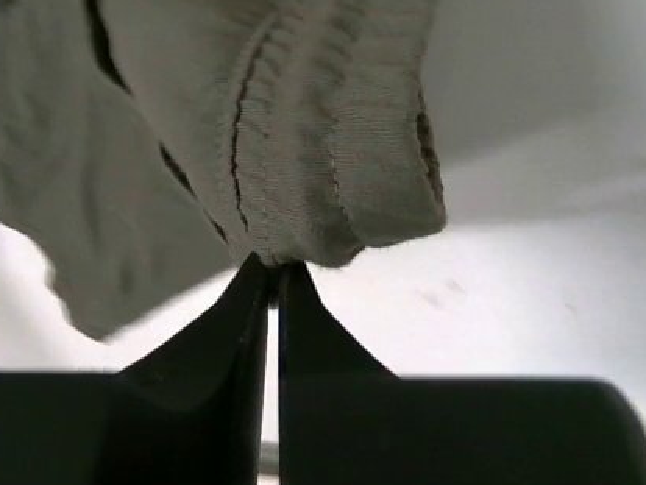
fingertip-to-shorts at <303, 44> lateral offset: Right by 6 millimetres.
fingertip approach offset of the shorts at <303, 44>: 54 millimetres.
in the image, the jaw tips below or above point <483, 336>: Above.
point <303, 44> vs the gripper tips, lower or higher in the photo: Higher.
